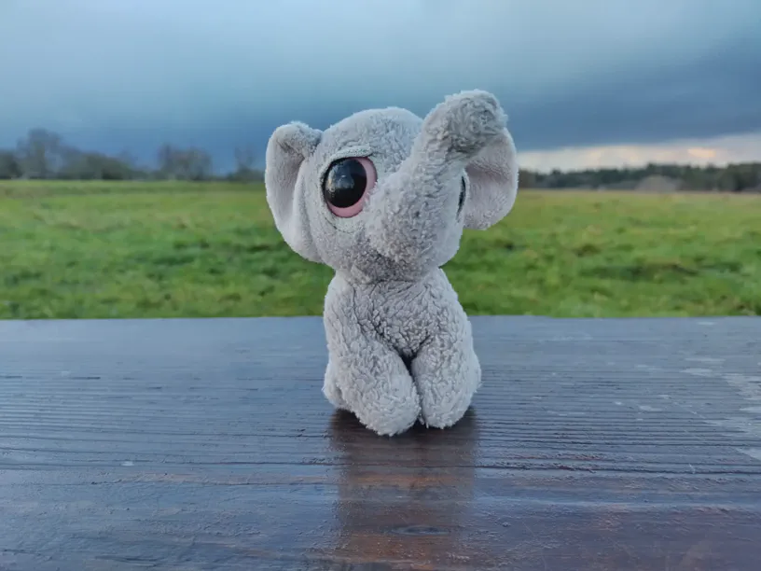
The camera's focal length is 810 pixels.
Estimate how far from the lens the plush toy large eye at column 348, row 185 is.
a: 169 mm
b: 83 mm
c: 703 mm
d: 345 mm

d

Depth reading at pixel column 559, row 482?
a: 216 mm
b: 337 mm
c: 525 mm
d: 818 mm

b

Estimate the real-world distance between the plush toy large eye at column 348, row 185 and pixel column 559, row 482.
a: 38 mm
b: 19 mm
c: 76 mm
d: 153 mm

d

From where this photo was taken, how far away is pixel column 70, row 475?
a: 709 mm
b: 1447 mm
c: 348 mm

c

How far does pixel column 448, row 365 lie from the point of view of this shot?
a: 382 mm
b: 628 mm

a

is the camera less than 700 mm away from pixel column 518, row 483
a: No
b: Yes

b

